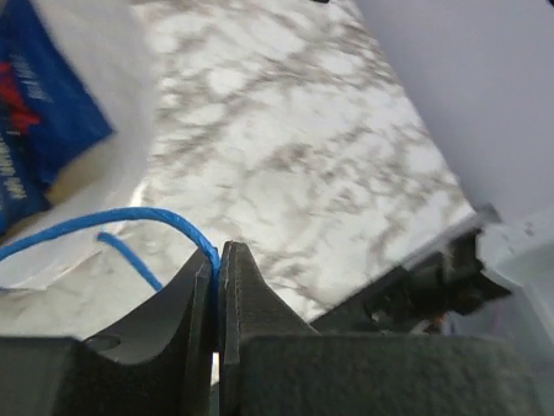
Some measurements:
Estimate how far from the lens point (254, 79) is.
[a] 581 cm
[b] 140 cm
[c] 69 cm
[d] 285 cm
Answer: [c]
Of the two, point (166, 104) and point (323, 201), which one is farther back?
[a] point (166, 104)
[b] point (323, 201)
Answer: [b]
what is distance of point (421, 316) to the camera
[a] 68 cm
[b] 39 cm
Answer: [a]
Is it more than 60 cm from the camera to point (301, 22)?
[a] No
[b] Yes
Answer: [b]
How far is point (291, 229) from me, looking through this camera?
[a] 133 cm
[b] 603 cm
[c] 63 cm
[d] 284 cm
Answer: [c]
is the camera less than 6 cm away from point (202, 262)
[a] No
[b] Yes
Answer: [a]
